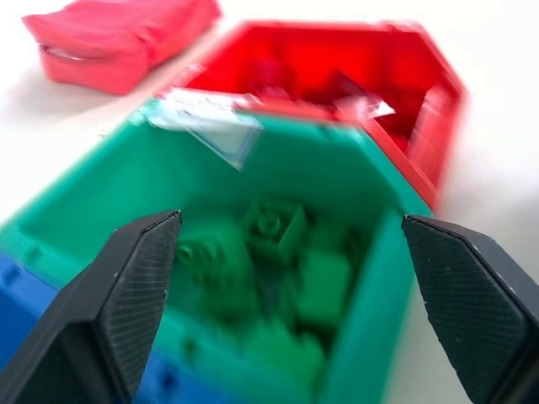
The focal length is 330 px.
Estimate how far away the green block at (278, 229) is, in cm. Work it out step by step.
Actual size ≈ 3.6 cm
Endpoints: (245, 217), (302, 238)
Size in pixels = √((302 − 245)² + (238 − 217)²) = 61 px
Depth = focal length × actual size ÷ size in pixels = 330 × 3.6 ÷ 61 = 19.5 cm
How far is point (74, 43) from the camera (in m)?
0.380
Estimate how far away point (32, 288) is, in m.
0.133
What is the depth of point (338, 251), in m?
0.181
